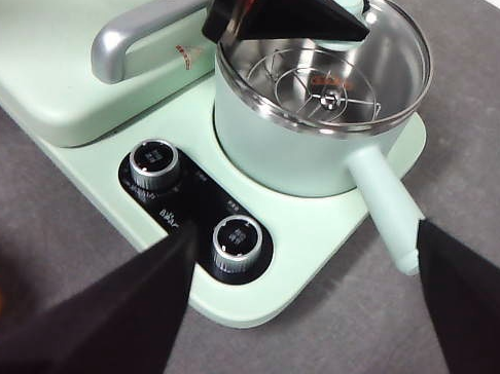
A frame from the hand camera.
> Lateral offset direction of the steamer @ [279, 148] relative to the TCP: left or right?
left
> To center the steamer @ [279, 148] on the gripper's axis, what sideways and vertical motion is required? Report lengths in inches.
left 0.7 inches, then down 2.2 inches
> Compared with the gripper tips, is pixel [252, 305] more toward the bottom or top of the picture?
bottom
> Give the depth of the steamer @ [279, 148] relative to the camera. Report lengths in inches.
12.3 inches
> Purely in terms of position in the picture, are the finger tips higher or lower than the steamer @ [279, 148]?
lower
